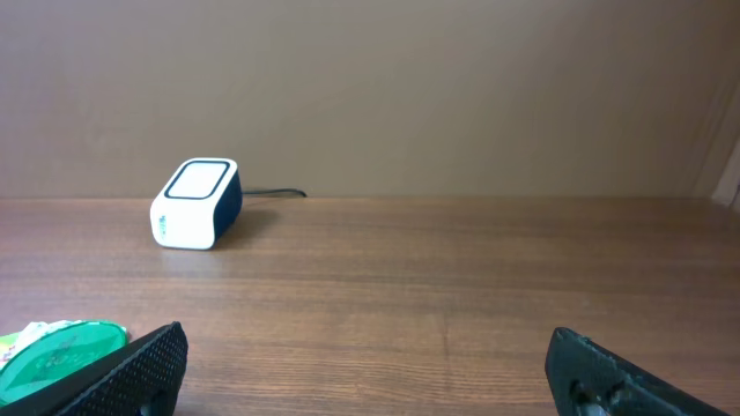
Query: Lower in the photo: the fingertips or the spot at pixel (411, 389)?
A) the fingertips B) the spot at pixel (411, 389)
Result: B
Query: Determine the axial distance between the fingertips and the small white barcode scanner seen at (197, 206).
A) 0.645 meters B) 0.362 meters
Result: B
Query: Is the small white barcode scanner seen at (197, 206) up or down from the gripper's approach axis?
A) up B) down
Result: B
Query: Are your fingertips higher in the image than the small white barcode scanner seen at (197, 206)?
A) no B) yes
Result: A
